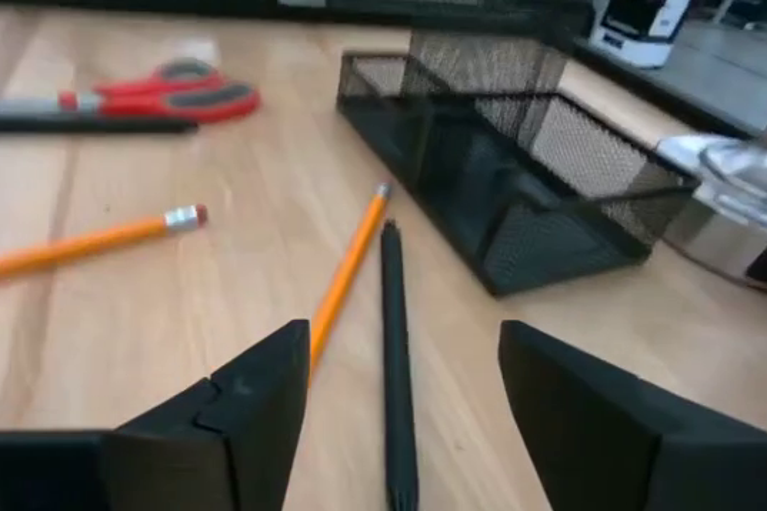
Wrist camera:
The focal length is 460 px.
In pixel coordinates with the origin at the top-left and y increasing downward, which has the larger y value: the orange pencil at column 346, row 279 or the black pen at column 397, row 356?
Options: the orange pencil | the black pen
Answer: the black pen
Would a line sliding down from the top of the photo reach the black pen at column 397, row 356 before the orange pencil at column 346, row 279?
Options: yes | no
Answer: no
